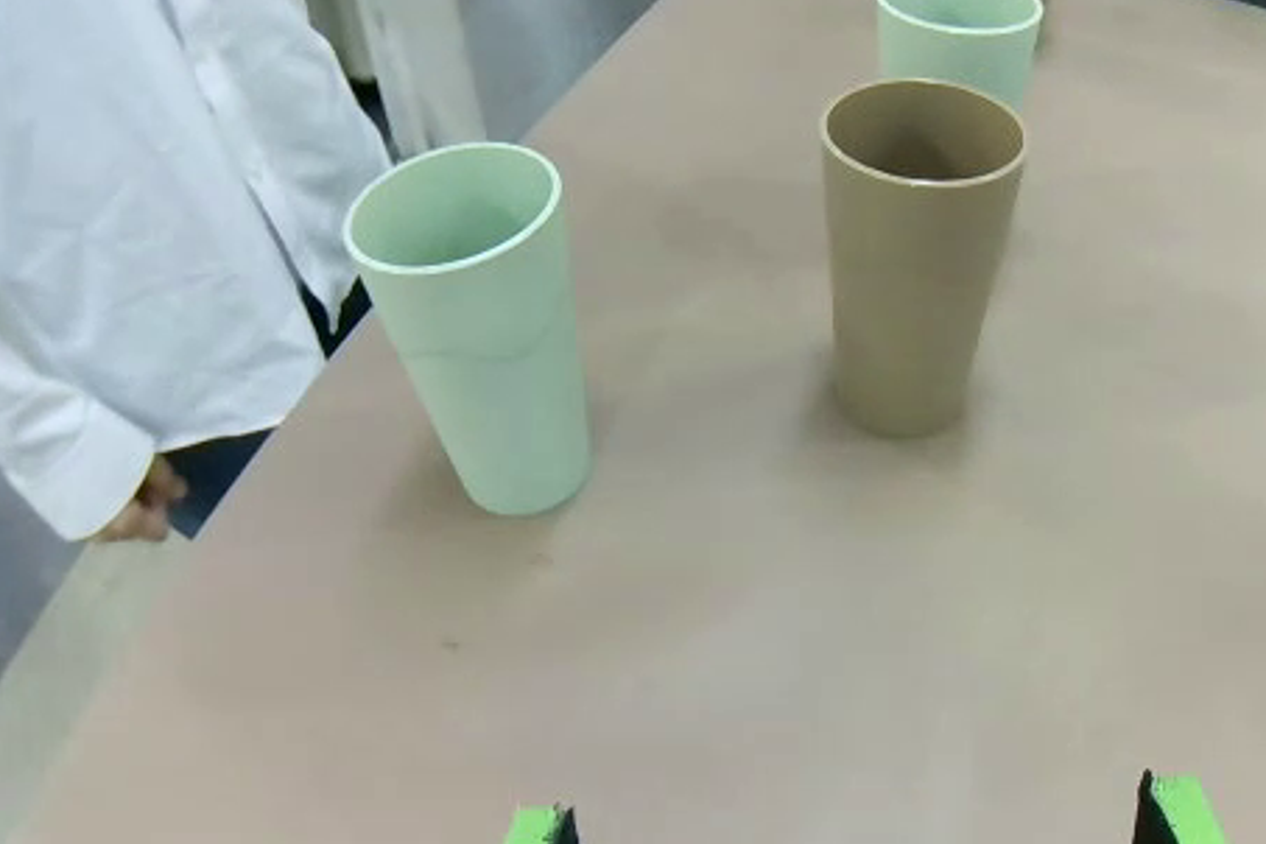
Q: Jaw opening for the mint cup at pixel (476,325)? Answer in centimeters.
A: approx. 7.5 cm
